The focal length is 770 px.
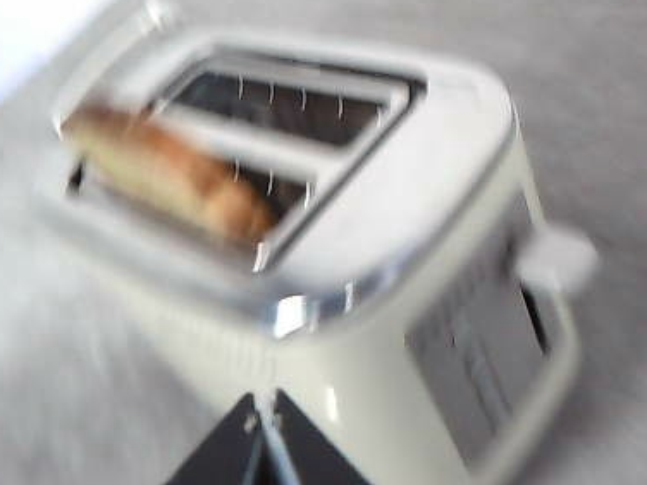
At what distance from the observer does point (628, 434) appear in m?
0.388

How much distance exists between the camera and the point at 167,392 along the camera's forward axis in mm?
519

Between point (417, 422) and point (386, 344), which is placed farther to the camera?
point (417, 422)

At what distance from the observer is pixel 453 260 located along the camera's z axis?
11.47 inches

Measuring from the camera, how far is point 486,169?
29.6 centimetres

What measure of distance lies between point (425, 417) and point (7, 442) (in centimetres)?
36.0

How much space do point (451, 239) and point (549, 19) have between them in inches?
16.32

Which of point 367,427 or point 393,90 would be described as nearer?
point 367,427

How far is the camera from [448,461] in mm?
339

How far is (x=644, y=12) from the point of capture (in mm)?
601

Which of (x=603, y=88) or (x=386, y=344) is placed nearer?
(x=386, y=344)

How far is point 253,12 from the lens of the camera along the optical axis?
0.863 meters

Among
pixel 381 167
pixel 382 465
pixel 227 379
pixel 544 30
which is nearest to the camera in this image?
pixel 381 167

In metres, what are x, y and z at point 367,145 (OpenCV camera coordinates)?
(0.018, -0.040, 0.322)

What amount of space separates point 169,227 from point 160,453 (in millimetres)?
210

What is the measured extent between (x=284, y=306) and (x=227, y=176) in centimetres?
7.7

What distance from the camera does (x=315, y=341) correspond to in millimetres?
275

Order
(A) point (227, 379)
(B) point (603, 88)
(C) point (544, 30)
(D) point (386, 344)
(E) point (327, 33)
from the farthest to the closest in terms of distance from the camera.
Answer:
(E) point (327, 33), (C) point (544, 30), (B) point (603, 88), (A) point (227, 379), (D) point (386, 344)

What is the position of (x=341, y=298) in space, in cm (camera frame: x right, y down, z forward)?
(0.6, 2.0, 27.3)

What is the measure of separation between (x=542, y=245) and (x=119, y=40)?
77.4cm

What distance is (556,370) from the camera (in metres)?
0.377

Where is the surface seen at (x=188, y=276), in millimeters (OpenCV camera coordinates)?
(-55, 14, 310)

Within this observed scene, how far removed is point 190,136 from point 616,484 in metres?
0.260
